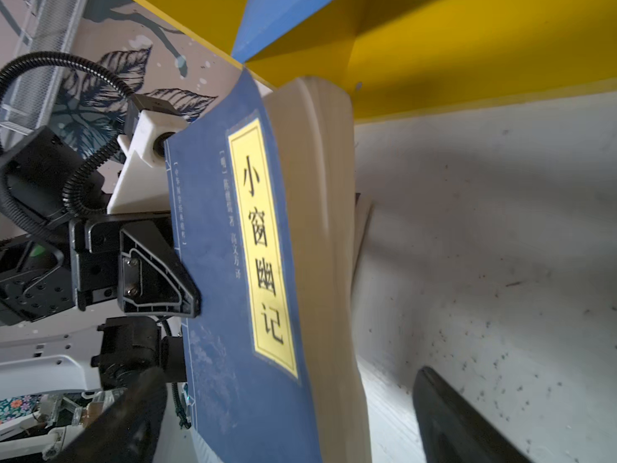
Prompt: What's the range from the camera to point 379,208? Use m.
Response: About 0.267 metres

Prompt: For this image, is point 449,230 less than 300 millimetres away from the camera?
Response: Yes

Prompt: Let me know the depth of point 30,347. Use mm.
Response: About 332 millimetres

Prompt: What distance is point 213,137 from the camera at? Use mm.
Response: About 120 millimetres

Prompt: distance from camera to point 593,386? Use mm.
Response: About 148 millimetres

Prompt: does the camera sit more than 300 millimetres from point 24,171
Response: No

